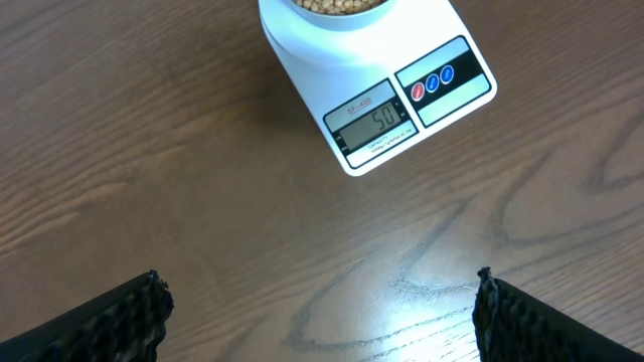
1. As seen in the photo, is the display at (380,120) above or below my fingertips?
Above
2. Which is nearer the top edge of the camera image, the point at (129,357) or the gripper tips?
The gripper tips
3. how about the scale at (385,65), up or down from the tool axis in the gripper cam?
Up
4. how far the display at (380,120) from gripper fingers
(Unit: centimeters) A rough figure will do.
About 22 centimeters
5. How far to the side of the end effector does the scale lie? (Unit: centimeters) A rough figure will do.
5 centimeters right
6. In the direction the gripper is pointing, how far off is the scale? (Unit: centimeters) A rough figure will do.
About 23 centimeters
